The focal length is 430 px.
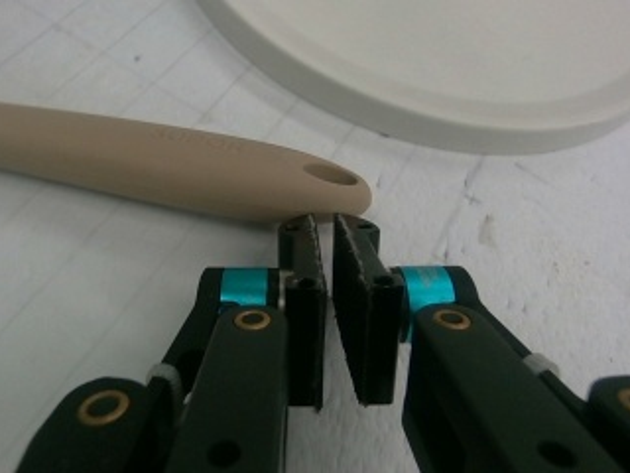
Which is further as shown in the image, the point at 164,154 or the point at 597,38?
the point at 597,38

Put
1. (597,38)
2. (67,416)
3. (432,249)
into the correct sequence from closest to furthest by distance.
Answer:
1. (67,416)
2. (432,249)
3. (597,38)

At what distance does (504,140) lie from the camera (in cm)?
13.5

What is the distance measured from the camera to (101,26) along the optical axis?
131 mm

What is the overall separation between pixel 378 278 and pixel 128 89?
0.317 feet

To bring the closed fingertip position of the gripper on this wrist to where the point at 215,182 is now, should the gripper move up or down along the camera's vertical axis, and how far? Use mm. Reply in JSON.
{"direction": "up", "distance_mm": 19}

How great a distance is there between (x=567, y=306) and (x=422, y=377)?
7.6cm

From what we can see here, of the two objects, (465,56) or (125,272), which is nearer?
(125,272)

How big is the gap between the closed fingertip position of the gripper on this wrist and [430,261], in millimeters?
33

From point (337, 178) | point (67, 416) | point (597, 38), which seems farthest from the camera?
point (597, 38)

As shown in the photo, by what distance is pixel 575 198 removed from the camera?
0.455ft

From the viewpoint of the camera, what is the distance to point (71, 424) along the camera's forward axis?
0.05 meters

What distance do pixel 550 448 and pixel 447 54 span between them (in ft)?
0.40

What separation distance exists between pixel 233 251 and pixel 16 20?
10.3 cm

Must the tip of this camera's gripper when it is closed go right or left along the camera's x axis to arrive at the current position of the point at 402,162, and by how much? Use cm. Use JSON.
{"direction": "right", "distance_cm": 2.7}

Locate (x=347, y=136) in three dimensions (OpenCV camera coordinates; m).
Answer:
(0.010, -0.030, 0.131)

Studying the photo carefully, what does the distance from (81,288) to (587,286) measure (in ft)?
0.44

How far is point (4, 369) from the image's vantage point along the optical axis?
0.288 ft

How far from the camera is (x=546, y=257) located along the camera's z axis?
0.418ft

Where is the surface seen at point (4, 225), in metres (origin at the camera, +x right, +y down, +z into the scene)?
(-0.077, -0.003, 0.100)

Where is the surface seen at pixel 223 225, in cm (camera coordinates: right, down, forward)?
(-2.4, -0.3, 11.2)

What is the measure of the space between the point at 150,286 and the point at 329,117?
74 mm

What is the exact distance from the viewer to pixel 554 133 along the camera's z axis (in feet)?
0.45

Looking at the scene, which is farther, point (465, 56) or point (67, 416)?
point (465, 56)

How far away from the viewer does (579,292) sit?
12.5 centimetres

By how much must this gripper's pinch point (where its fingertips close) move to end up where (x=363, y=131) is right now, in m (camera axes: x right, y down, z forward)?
(0.015, -0.039, 0.021)

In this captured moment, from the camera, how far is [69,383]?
90mm
